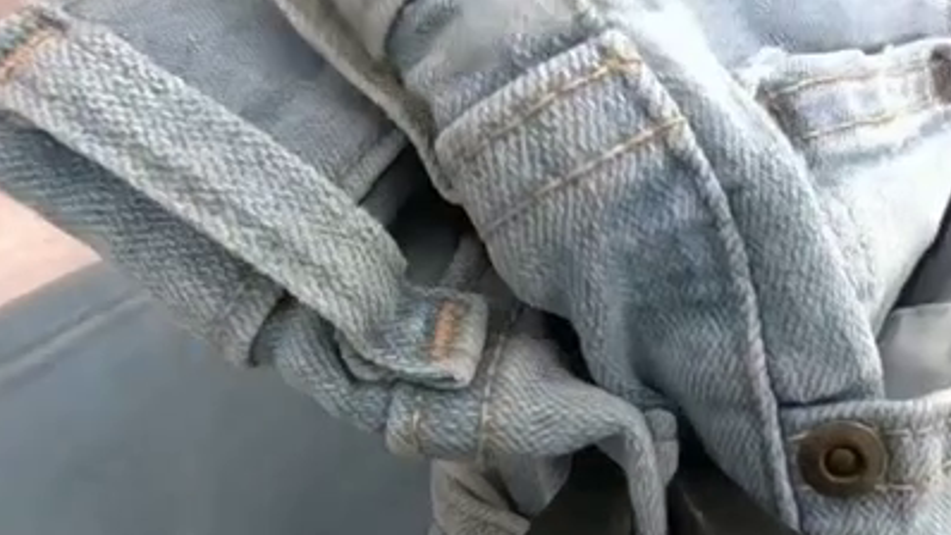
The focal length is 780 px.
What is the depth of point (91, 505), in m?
0.200
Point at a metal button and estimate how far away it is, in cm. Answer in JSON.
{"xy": [842, 454], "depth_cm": 9.7}
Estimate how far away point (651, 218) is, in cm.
9.0
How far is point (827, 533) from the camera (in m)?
0.098
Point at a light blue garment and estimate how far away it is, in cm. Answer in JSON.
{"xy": [689, 94], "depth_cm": 8.9}
